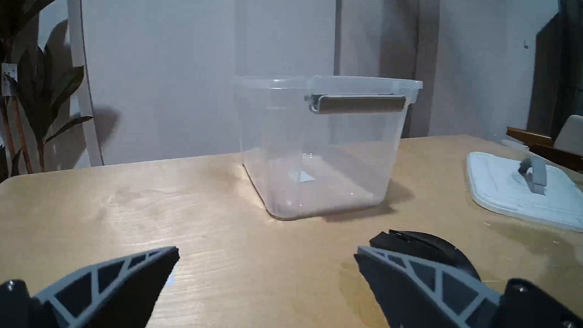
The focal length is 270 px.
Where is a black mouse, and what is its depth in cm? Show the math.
Pixel: (418, 244)
Opposite edges: (379, 233), (470, 262)
Apparent size = √((470 − 379)² + (262 − 233)²) = 96 px
Real size ≈ 8.2 cm
Distance = focal length × real size ÷ apparent size = 270 × 8.2 ÷ 96 = 23.1 cm
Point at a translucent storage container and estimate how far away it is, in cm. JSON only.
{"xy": [320, 137], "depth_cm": 28.8}
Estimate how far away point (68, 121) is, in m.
1.13
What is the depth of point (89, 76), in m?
1.26
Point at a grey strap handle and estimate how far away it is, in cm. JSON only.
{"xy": [374, 103], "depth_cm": 25.9}
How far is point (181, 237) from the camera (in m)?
0.29
